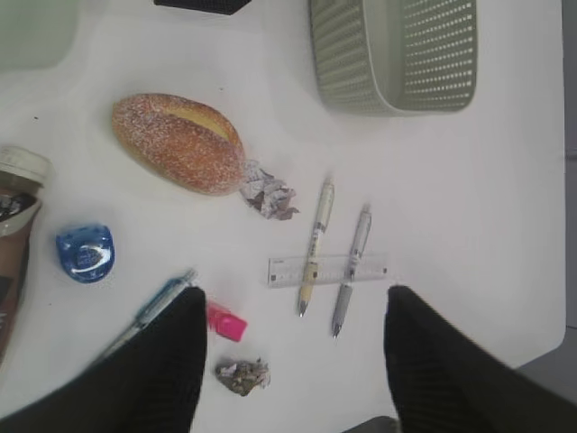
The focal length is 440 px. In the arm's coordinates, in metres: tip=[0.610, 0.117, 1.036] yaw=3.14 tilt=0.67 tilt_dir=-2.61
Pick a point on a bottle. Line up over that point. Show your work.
Bottle: at (24, 169)
Where the gripper would land: (98, 229)
Offset right in the picture ≈ -0.047 m
Offset up in the picture ≈ 0.043 m
Picture right, in the arm's axes = (cos(yaw), sin(yaw)) = (cos(3.14), sin(3.14)) = (-1.000, 0.002)
Picture up, in the arm's axes = (-sin(yaw), cos(yaw)) = (-0.002, -1.000)
Move = offset right · picture right + offset up · picture up = -0.047 · (-1.000, 0.002) + 0.043 · (-0.002, -1.000) = (0.047, -0.043) m
New position = tip + move = (0.610, 0.117) + (0.047, -0.043) = (0.657, 0.074) m
Distance to move = √(0.047² + (-0.043)²) = 0.064 m
Lined up before the move (within 0.02 m)? 0.064 ≥ 0.02, so no
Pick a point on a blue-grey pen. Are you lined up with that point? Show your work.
Blue-grey pen: at (363, 227)
Where the gripper would land: (98, 229)
Offset right in the picture ≈ 0.271 m
Offset up in the picture ≈ -0.014 m
Picture right, in the arm's axes = (cos(yaw), sin(yaw)) = (cos(3.14), sin(3.14)) = (-1.000, 0.002)
Picture up, in the arm's axes = (-sin(yaw), cos(yaw)) = (-0.002, -1.000)
Move = offset right · picture right + offset up · picture up = 0.271 · (-1.000, 0.002) + (-0.014) · (-0.002, -1.000) = (-0.271, 0.015) m
New position = tip + move = (0.610, 0.117) + (-0.271, 0.015) = (0.339, 0.132) m
Distance to move = √((-0.271)² + 0.015²) = 0.271 m
Lined up (within 0.02 m)? 0.271 ≥ 0.02, so no
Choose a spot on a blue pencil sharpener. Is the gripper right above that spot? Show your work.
Blue pencil sharpener: at (85, 247)
Where the gripper would land: (98, 229)
Offset right in the picture ≈ -0.010 m
Offset up in the picture ≈ -0.012 m
Picture right, in the arm's axes = (cos(yaw), sin(yaw)) = (cos(3.14), sin(3.14)) = (-1.000, 0.002)
Picture up, in the arm's axes = (-sin(yaw), cos(yaw)) = (-0.002, -1.000)
Move = offset right · picture right + offset up · picture up = -0.010 · (-1.000, 0.002) + (-0.012) · (-0.002, -1.000) = (0.010, 0.012) m
New position = tip + move = (0.610, 0.117) + (0.010, 0.012) = (0.620, 0.129) m
Distance to move = √(0.010² + 0.012²) = 0.016 m
Lined up (within 0.02 m)? 0.016 < 0.02, so yes
